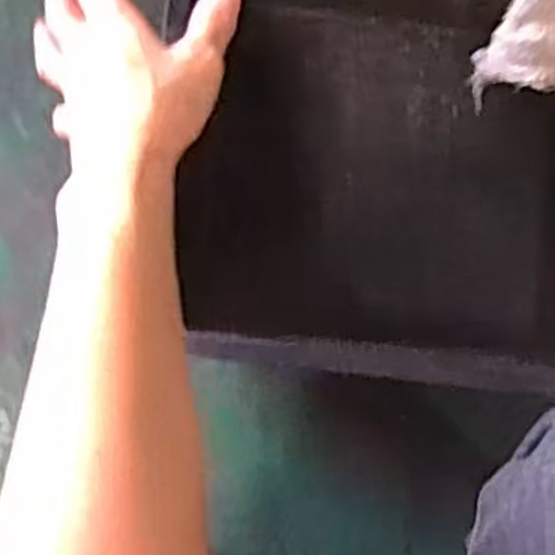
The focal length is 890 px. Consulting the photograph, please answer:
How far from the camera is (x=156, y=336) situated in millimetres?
331

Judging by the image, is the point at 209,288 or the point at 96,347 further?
the point at 209,288

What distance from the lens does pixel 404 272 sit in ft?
2.045

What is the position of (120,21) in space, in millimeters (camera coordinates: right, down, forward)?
(-68, -111, 390)

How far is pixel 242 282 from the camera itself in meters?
0.612

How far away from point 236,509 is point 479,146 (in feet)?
0.995

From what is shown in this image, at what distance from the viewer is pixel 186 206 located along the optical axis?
0.600 metres

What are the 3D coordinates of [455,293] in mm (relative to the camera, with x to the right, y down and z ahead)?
(126, 11, 621)

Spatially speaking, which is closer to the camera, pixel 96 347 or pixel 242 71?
pixel 96 347

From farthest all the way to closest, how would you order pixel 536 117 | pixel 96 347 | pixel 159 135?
pixel 536 117 → pixel 159 135 → pixel 96 347

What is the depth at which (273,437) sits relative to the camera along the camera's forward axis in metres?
0.626

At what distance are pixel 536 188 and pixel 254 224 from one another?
7.79 inches

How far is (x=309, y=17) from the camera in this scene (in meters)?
0.597

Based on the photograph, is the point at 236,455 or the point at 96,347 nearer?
the point at 96,347

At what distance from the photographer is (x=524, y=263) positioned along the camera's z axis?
611mm

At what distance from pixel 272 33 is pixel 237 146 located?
3.11 inches

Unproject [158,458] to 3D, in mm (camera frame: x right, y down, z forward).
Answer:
(-40, 62, 310)

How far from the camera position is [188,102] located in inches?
14.73

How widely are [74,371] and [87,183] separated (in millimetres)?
87

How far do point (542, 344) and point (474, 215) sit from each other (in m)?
0.102

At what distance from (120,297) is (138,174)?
54mm

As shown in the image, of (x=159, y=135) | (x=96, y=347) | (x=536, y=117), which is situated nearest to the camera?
(x=96, y=347)

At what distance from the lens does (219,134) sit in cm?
60.1
